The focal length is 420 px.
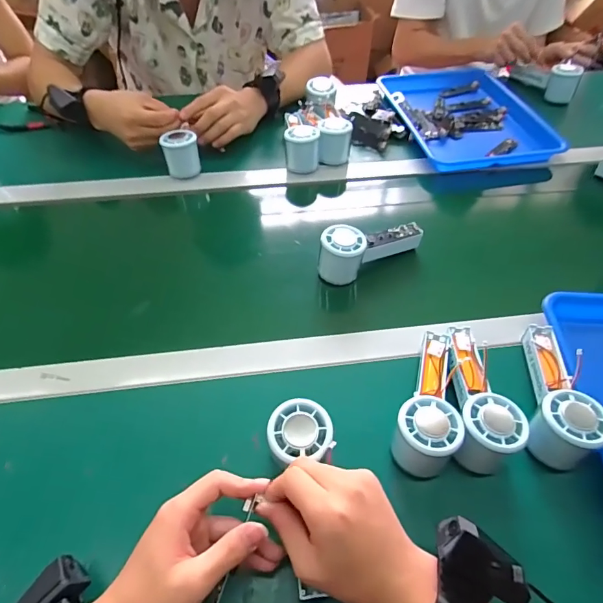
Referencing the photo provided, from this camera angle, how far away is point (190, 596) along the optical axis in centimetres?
28.9

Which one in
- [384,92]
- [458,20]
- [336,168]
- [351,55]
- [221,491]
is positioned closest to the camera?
[221,491]

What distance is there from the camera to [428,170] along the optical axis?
71.8 cm

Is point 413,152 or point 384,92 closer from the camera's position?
point 413,152

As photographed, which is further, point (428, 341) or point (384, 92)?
point (384, 92)

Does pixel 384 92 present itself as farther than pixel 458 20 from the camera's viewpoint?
No

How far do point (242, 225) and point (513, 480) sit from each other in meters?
0.885

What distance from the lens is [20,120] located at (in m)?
0.840

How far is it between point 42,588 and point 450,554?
0.301 m

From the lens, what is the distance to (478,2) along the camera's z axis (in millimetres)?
986

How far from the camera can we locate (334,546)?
287mm

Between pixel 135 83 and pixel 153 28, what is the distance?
0.789ft

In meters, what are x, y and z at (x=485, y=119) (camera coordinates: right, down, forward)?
(0.355, -0.351, 0.812)

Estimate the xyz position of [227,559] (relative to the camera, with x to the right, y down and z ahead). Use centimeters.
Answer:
(-5.4, 18.6, 30.4)

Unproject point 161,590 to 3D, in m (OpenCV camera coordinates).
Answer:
(-0.096, 0.197, 0.286)

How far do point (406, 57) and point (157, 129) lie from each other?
73.4 cm

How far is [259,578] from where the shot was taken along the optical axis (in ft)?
1.178

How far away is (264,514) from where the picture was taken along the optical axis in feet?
1.078

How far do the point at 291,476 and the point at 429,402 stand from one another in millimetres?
151

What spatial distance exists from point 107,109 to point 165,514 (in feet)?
1.978

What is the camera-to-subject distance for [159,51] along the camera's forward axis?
0.874 m

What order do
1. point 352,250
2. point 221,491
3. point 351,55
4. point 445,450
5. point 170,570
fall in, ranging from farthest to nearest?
point 351,55
point 352,250
point 445,450
point 221,491
point 170,570

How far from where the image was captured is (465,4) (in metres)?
0.990
